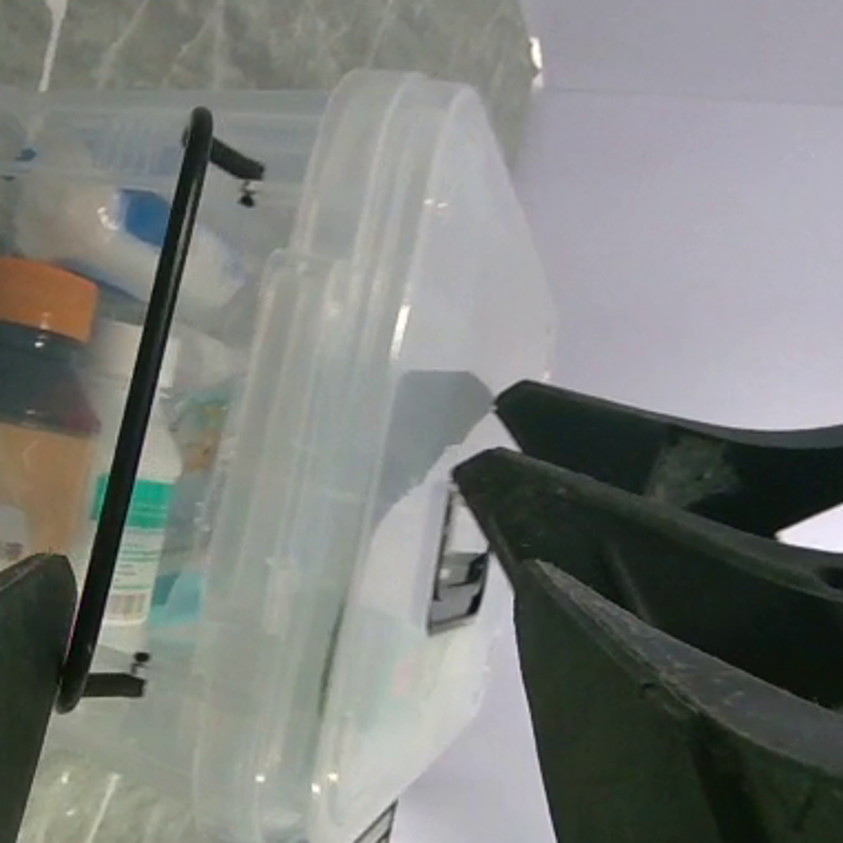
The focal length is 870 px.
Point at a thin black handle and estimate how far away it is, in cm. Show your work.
Location: (142, 390)
Opposite edges: (68, 710), (206, 109)
Size in the image = √((206 - 68)² + (710 - 109)²) = 617 px
Actual size ≈ 10.7 cm
Depth = focal length · actual size / size in the image = 870 · 10.7 / 617 = 15.1 cm
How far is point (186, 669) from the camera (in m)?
0.169
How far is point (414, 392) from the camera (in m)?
0.193
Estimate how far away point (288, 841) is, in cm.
16.8
